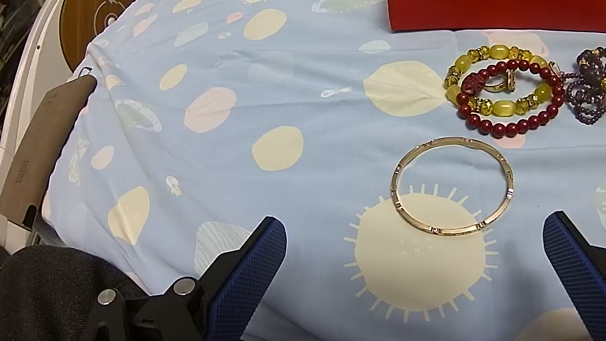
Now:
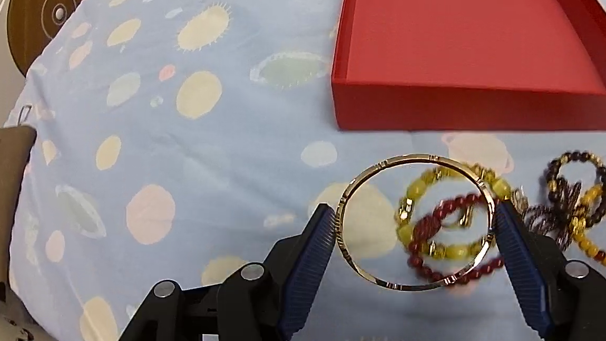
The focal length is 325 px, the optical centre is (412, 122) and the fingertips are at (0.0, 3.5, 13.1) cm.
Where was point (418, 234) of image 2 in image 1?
[465, 88]
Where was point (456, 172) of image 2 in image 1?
[496, 51]
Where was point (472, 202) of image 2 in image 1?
[512, 66]
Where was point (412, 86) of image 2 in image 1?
out of view
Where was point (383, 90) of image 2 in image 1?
out of view
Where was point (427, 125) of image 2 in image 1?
[469, 24]
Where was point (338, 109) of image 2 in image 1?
[391, 8]
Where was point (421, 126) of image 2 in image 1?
[463, 25]
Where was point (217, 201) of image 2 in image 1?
[279, 87]
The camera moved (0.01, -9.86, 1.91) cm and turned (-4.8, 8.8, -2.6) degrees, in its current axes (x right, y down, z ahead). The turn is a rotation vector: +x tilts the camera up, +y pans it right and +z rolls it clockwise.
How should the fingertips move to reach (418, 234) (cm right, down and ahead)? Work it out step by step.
Same point in image 1: (465, 88)
Lens distortion: small
With the camera's turn undone = (465, 88) rotated by (4.8, -8.8, 2.6) degrees = (417, 62)
Shift in y = 62 - 234 = -172 px
Pixels from centre = 62 - 122 = -60 px
Depth = (focal length * move down - pixels from centre * move ahead) / shift = (325 * (-9.86) - (-60) * 1.91) / (-172) = (-3204.5 - (-114.6)) / (-172) = -3089.9 / (-172) = 18.0 cm
Right of the camera: about 0.3 cm
Down from the camera: about 6.5 cm
Offset = (right, down, depth) - fingertips = (0.3, 6.5, 18.0) - (0.0, 3.5, 13.1) = (0.3, 3.0, 4.9) cm
Between the fingers? no
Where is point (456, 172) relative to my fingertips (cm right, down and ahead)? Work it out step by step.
Same point in image 1: (496, 51)
Lens distortion: small
With the camera's turn undone = (496, 51) rotated by (4.8, -8.8, 2.6) degrees = (449, 27)
Shift in y = 27 - 172 = -145 px
Pixels from centre = 27 - 122 = -95 px
Depth = (focal length * move down - pixels from centre * move ahead) / shift = (325 * (-9.86) - (-95) * 1.91) / (-145) = (-3204.5 - (-181.45)) / (-145) = -3023.05 / (-145) = 20.8 cm
Right of the camera = (x - centre x) * depth / focal length = (456 - 412) * 20.8 / 325 = 2.8 cm
Down from the camera = (y - centre y) * depth / focal length = (172 - 122) * 20.8 / 325 = 3.2 cm
Offset = (right, down, depth) - fingertips = (2.8, 3.2, 20.8) - (0.0, 3.5, 13.1) = (2.8, -0.3, 7.7) cm
Between the fingers? no
